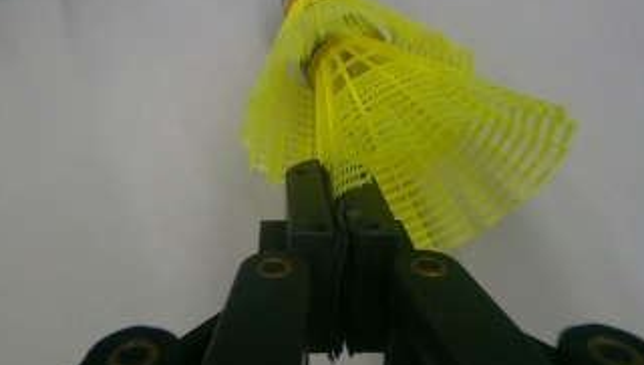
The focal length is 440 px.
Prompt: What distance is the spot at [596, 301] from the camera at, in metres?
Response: 0.143

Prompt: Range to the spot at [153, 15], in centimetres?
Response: 16.1

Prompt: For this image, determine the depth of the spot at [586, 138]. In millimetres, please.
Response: 160

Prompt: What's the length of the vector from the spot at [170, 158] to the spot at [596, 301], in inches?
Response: 5.7

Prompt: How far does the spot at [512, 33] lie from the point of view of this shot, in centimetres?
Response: 17.1

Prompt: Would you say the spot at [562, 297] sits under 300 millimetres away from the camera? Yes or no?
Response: yes

